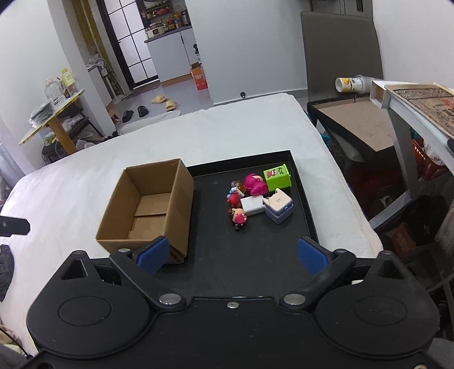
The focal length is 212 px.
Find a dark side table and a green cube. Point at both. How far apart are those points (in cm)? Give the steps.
Dark side table: at (360, 119), depth ~ 58.9 cm
Green cube: at (277, 176), depth ~ 40.5 cm
Gap across the image ~ 40.2 cm
Depth gap = 58.9 - 40.5 = 18.4 cm
Distance = sqrt(gap across the image**2 + depth gap**2) = sqrt(40.2**2 + 18.4**2) = 44.2 cm
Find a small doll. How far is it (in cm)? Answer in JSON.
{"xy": [239, 216], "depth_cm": 37.3}
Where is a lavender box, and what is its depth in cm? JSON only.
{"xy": [278, 209], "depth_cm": 36.0}
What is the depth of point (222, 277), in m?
0.340
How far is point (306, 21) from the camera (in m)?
0.584
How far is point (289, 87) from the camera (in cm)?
157.8
